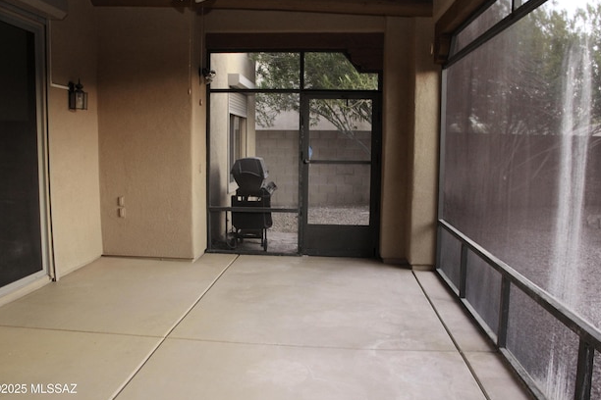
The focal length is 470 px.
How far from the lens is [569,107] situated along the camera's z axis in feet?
8.42

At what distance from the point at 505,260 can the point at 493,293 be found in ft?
1.05

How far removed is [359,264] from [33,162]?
339 centimetres

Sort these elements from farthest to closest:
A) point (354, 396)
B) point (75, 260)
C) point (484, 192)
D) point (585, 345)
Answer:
1. point (75, 260)
2. point (484, 192)
3. point (354, 396)
4. point (585, 345)

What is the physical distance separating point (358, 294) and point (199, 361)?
177cm

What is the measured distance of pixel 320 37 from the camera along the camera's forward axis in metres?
5.35

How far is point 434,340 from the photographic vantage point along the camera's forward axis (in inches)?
129

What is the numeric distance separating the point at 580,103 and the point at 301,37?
3.52 metres

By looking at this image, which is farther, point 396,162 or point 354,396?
point 396,162

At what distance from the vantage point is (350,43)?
5.34m

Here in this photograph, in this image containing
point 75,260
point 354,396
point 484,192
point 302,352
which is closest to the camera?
point 354,396

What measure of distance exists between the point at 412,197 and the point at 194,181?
2.40 metres

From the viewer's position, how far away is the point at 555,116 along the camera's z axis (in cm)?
272

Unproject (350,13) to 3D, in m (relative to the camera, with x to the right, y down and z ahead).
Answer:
(0.52, -1.97, 5.00)

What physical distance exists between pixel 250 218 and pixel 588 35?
411cm

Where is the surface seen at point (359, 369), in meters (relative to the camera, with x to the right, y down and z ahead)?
(0.36, 1.02, 2.85)

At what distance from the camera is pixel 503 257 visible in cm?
343

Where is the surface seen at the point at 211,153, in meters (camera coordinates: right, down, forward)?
(-1.07, -0.56, 5.74)

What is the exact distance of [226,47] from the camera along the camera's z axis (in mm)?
5473

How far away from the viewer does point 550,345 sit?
2687 millimetres

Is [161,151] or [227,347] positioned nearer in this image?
[227,347]

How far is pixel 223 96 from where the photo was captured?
5.71m

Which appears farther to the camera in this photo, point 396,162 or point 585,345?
point 396,162
